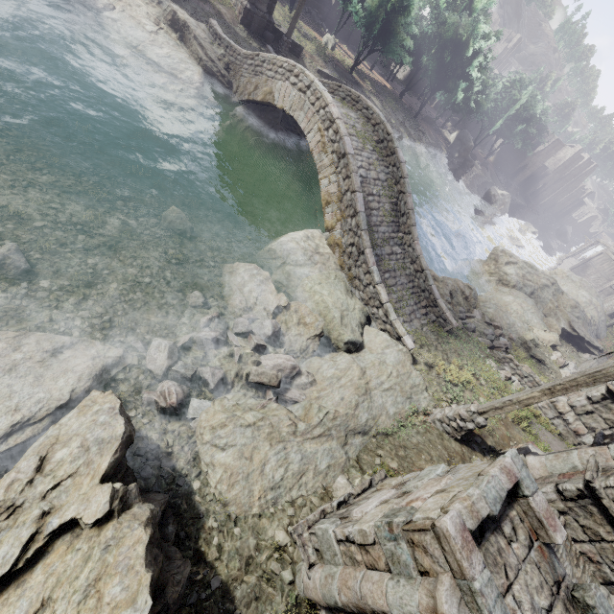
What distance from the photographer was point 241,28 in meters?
20.5

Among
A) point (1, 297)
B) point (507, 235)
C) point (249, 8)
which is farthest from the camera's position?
point (507, 235)

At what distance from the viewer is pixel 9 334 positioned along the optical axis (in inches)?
238

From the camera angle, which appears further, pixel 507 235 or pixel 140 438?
pixel 507 235

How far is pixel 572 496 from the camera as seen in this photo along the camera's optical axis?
6910 mm

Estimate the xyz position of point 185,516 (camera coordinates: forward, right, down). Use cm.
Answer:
(541, -214, 369)

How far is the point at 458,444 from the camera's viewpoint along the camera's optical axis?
8.76 metres

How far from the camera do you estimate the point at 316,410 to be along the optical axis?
7785 millimetres

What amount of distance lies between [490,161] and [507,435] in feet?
240

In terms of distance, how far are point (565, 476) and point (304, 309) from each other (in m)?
7.85

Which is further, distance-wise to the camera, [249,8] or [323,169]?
[249,8]

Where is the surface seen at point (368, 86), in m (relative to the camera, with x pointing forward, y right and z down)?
(33.72, 6.80, -24.18)

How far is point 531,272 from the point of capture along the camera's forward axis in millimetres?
23406

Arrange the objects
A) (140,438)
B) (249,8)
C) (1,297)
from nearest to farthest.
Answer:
(140,438) → (1,297) → (249,8)

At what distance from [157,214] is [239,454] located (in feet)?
28.4

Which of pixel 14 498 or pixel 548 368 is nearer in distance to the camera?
pixel 14 498

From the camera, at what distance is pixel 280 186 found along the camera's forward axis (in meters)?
16.3

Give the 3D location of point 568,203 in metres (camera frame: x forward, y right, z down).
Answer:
(79.00, 67.27, -26.54)

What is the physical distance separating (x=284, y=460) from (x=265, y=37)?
26802 millimetres

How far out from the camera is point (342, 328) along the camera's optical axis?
32.7ft

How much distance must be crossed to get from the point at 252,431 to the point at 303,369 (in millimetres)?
2482

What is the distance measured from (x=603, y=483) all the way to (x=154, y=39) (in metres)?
23.1

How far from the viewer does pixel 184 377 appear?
7.09 m
